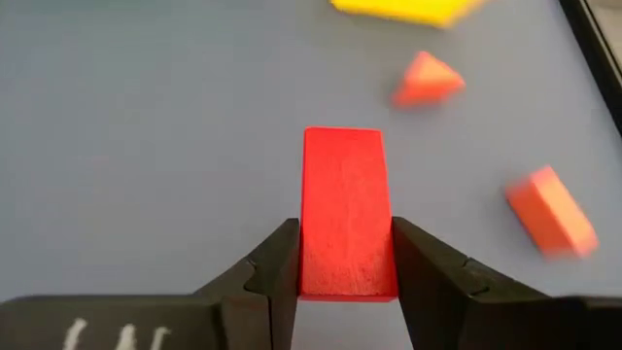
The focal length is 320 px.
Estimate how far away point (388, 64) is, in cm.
28.2
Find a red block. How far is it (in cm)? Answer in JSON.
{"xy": [345, 214], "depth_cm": 10.0}
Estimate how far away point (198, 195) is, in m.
0.20
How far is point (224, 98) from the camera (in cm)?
23.0
